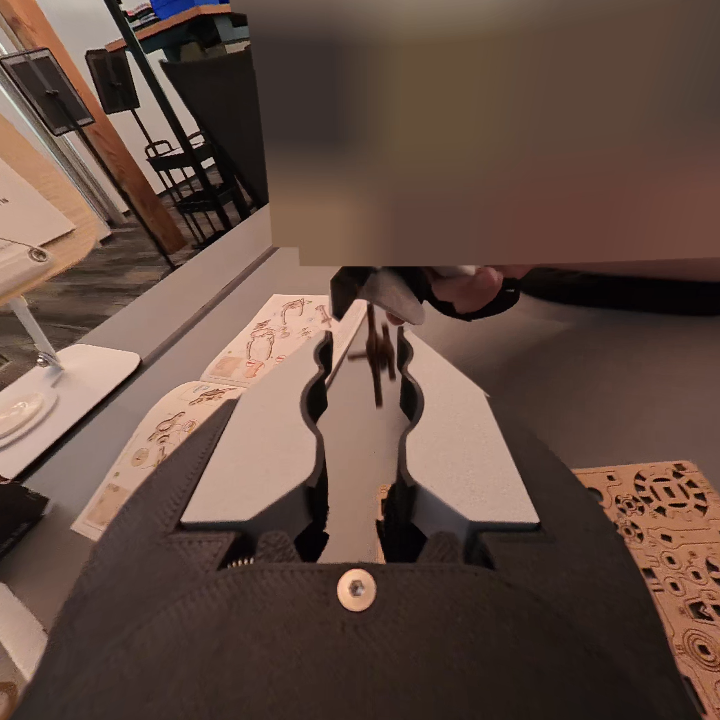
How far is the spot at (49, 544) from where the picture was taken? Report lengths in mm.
241 mm
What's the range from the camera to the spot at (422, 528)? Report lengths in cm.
7.4 cm
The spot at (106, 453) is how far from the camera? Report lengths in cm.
29.5 cm
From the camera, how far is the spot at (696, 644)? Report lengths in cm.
13.3 cm
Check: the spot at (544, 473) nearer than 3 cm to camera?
nope
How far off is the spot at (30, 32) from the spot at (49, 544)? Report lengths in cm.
307.3 cm
